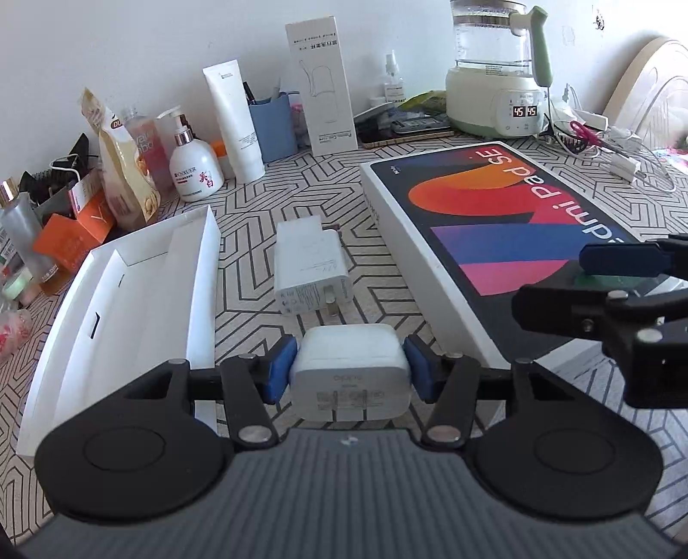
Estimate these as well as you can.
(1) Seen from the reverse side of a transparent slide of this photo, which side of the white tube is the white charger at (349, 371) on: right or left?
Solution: left
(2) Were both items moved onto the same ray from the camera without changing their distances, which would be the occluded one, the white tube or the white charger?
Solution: the white tube
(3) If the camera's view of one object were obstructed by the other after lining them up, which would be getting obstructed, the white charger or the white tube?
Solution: the white tube
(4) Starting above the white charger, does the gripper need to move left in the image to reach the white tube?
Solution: yes
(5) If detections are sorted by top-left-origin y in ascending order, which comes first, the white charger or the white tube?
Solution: the white tube
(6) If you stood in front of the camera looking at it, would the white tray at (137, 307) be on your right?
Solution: yes
